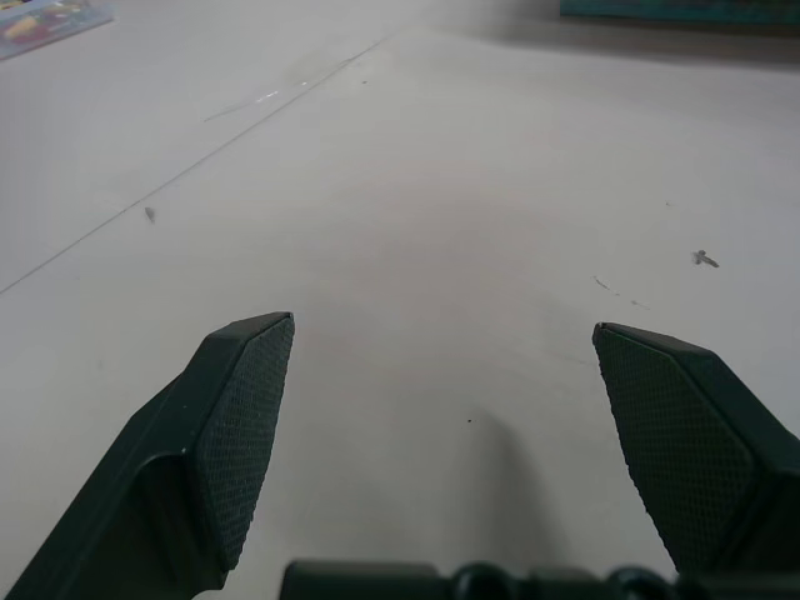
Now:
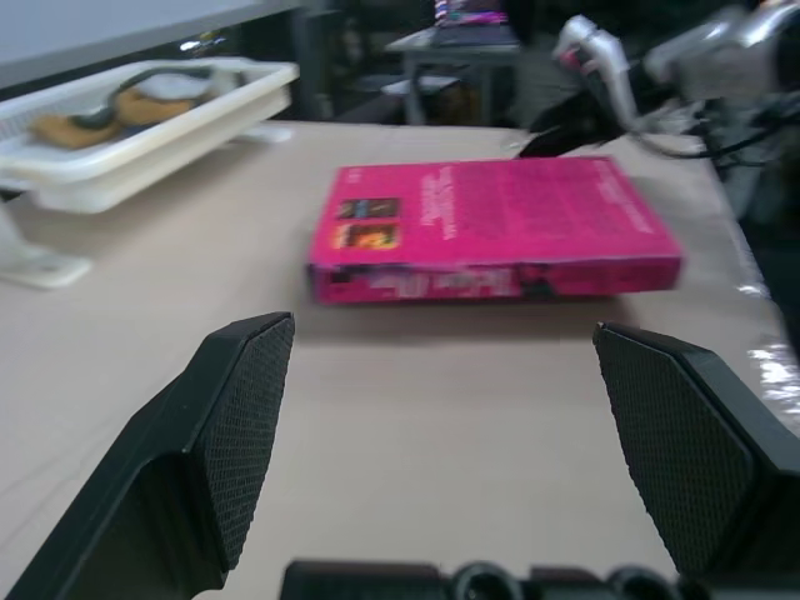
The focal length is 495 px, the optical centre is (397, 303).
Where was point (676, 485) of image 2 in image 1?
on the gripper
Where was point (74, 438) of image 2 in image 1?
[262, 67]
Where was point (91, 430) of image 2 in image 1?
[280, 64]
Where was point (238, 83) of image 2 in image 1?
out of view
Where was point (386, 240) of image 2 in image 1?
out of view
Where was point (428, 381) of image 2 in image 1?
[689, 63]
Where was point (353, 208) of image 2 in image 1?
out of view
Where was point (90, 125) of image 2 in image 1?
out of view
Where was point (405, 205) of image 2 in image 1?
out of view
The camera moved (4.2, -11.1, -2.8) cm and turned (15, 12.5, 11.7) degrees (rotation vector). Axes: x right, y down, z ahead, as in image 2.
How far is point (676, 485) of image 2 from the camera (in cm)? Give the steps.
Match in image 1: it moves with the camera, so can't triangulate
Depth by eye ≈ 7.4 cm
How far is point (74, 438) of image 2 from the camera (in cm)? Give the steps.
Match in image 1: (262, 67)
Lens distortion: small
With the camera's turn undone = (262, 67) rotated by (-15, -12.5, -11.7) degrees = (119, 239)
Disparity in y = 239 - 438 = -199 px
Pixels from centre = 239 - 303 = -64 px
Depth = (focal length · move down - pixels from centre · move ahead) / disparity = (495 · (-11.1) - (-64) · (-2.8)) / (-199) = (-5494.5 - 179.2) / (-199) = -5673.7 / (-199) = 28.5 cm
